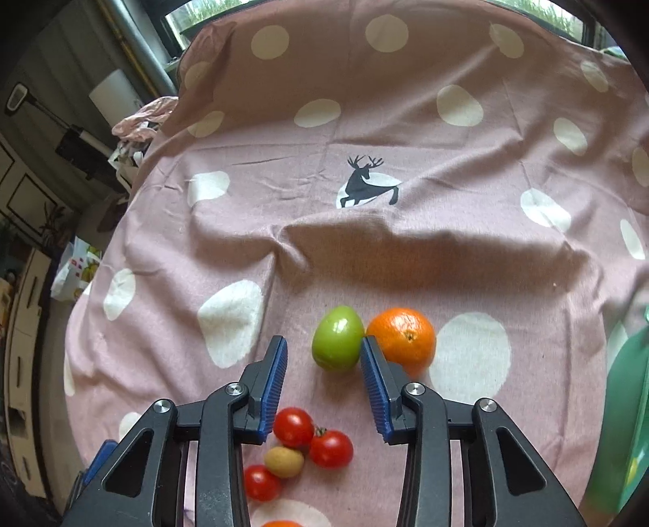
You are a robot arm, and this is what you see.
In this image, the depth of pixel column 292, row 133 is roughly 29 cm.
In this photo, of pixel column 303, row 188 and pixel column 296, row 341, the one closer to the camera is pixel column 296, row 341.
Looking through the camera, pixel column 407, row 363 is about 13 cm away.
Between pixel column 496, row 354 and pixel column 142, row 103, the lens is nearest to pixel column 496, row 354.
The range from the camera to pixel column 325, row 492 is 13 cm.
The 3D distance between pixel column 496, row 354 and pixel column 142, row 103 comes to 117 cm.
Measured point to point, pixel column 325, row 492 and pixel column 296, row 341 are 12 cm apart.
